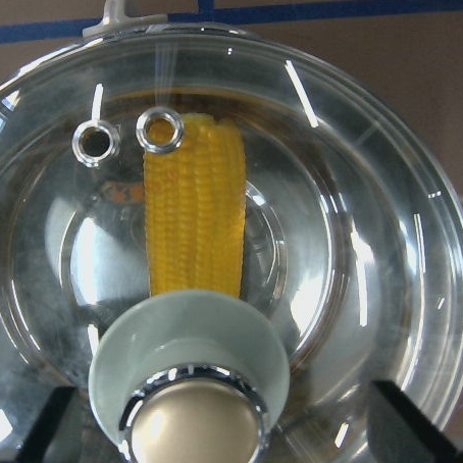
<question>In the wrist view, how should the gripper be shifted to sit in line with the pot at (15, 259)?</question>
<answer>95mm to the left; 32mm up.</answer>
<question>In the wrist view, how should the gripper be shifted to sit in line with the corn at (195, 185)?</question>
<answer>8mm to the left; 69mm up.</answer>
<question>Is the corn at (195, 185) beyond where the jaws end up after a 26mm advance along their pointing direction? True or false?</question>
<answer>True.</answer>
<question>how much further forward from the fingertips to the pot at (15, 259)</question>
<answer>Roughly 74mm.</answer>
